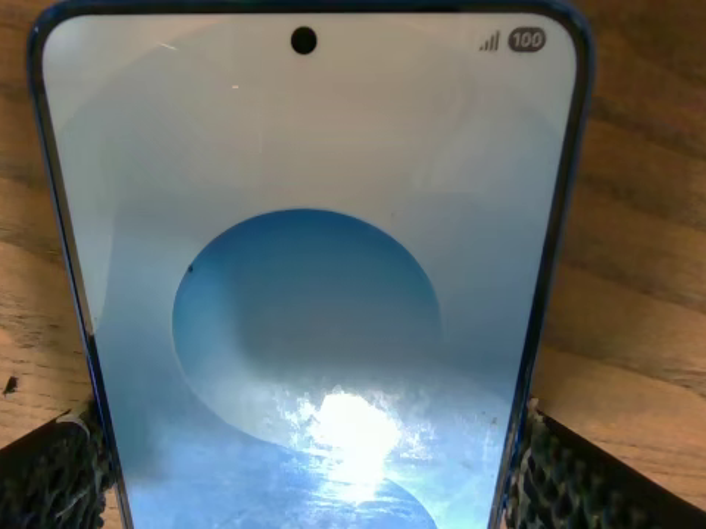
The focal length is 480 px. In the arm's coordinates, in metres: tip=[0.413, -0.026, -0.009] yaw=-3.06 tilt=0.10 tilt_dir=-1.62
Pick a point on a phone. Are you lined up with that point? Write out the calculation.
Phone: at (311, 153)
Spot straight below the gripper: (307, 433)
Gap right in the image ≈ 0.001 m
Gap up in the image ≈ 0.056 m
Image right, in the arm's axes = (cos(yaw), sin(yaw)) = (cos(-3.06), sin(-3.06)) = (-0.997, -0.082)
Image up, in the arm's axes = (-sin(yaw), cos(yaw)) = (0.082, -0.997)
Move = gap right × image right + gap up × image up = 0.001 × (-0.997, -0.082) + 0.056 × (0.082, -0.997) = (0.004, -0.056) m
Target = tip + move = (0.413, -0.026) + (0.004, -0.056) = (0.417, -0.082) m
Length of the move = √(0.004² + (-0.056)²) = 0.056 m
Lined up (within 0.02 m)? 0.056 ≥ 0.02, so no
